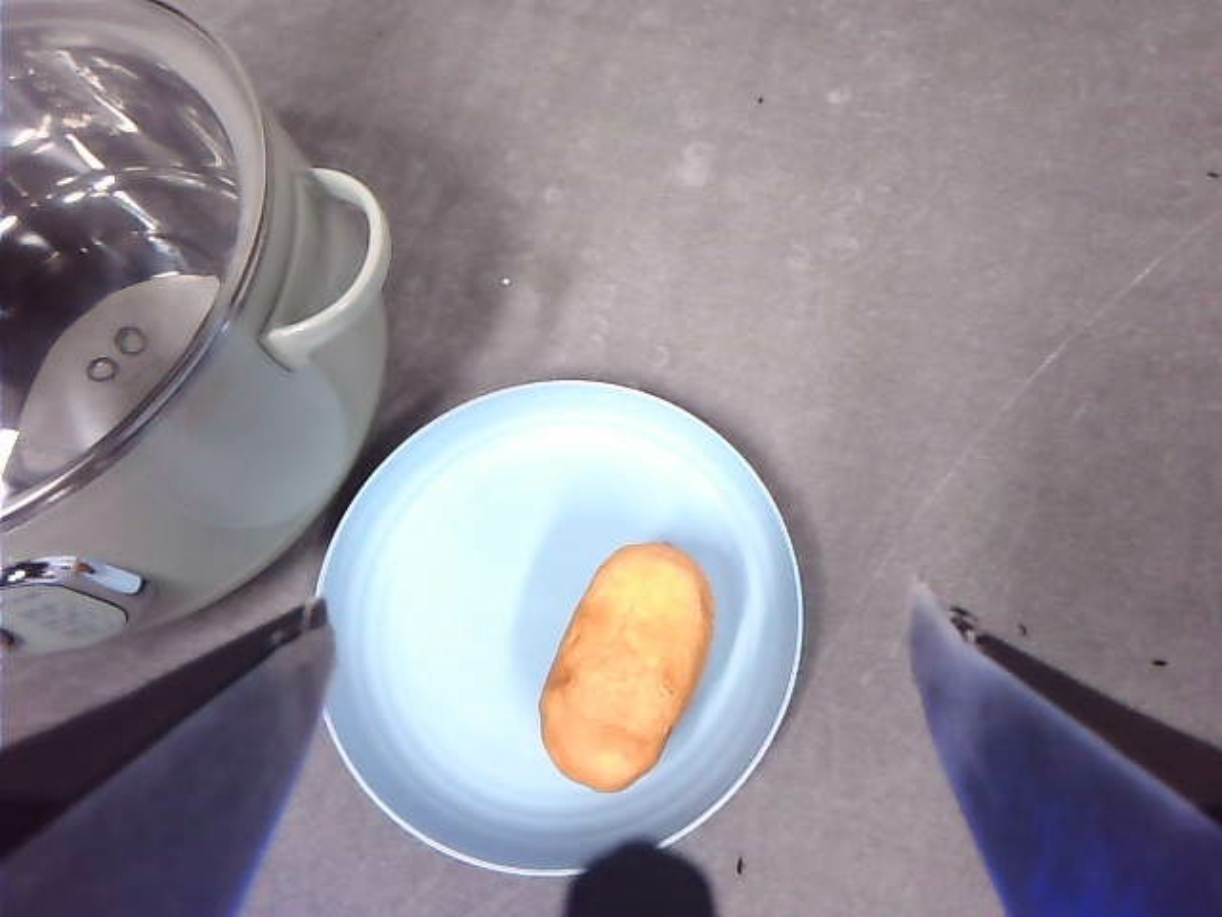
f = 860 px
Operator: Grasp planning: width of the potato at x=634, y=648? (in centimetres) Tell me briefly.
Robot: The potato at x=634, y=648 measures 5.2 centimetres across.
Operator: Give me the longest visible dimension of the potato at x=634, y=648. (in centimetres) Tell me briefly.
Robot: The object referred to as the potato at x=634, y=648 is roughly 9.0 centimetres long.
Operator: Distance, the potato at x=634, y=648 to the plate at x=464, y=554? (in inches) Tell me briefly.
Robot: Measured point to point, the potato at x=634, y=648 and the plate at x=464, y=554 are 4.2 inches apart.
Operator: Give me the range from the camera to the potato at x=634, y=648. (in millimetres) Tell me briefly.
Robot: Relative to the camera, the potato at x=634, y=648 sits at a depth of 310 millimetres.
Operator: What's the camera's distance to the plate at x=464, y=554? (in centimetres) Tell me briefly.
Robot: The plate at x=464, y=554 lies at roughly 38.2 centimetres from the camera.
